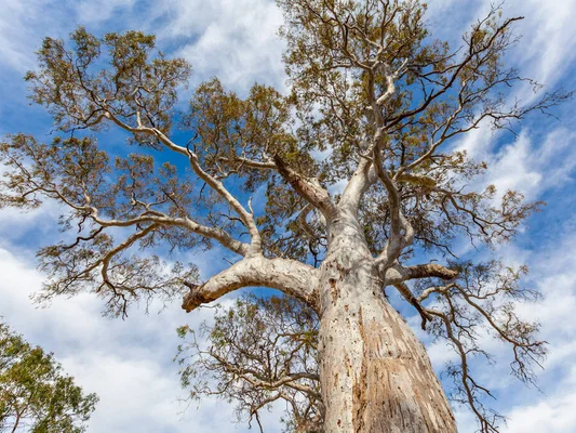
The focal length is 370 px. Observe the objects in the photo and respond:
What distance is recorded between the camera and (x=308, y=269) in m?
4.06

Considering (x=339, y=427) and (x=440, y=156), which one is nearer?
(x=339, y=427)

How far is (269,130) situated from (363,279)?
4180 millimetres

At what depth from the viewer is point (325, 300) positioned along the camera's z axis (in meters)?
3.44

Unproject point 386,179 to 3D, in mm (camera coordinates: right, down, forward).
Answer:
(940, -355, 3513)

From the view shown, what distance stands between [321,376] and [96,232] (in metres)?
4.96

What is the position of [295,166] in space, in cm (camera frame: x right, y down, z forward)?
(13, -87, 641)

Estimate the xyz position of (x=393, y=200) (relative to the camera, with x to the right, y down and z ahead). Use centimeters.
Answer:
(106, -16, 367)

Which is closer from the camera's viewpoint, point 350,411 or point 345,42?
point 350,411

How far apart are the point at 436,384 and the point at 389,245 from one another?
1.52m

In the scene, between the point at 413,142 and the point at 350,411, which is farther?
the point at 413,142

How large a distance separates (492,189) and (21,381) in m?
11.0

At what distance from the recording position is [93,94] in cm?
642

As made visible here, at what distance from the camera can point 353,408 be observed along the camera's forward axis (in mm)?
2434

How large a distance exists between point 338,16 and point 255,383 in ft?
18.5

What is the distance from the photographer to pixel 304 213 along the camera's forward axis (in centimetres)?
662

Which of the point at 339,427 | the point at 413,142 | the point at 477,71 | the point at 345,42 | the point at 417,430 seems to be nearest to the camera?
the point at 417,430

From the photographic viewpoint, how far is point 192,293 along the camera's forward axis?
4511 millimetres

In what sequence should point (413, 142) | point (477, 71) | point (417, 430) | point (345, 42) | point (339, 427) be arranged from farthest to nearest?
point (413, 142), point (477, 71), point (345, 42), point (339, 427), point (417, 430)

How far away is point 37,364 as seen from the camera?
9.50 m

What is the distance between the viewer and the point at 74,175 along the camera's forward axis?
674cm

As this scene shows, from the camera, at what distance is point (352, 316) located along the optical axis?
306 centimetres

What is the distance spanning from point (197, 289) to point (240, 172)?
296 centimetres
